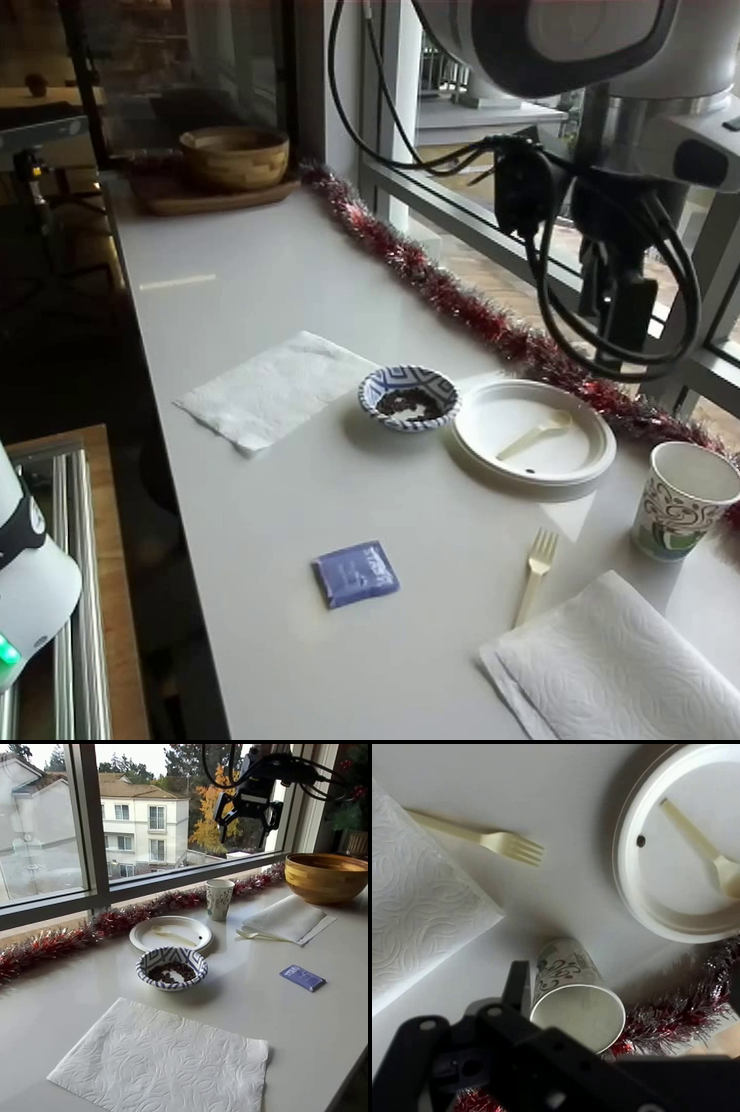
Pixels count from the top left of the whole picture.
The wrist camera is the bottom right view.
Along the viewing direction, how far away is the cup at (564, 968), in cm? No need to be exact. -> 35 centimetres
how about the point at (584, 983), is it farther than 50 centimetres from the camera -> nope
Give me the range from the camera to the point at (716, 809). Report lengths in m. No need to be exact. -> 0.38 metres
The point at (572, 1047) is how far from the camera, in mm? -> 91 millimetres
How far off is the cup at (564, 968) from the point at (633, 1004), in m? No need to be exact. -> 0.17 metres
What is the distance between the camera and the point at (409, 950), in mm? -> 383 millimetres
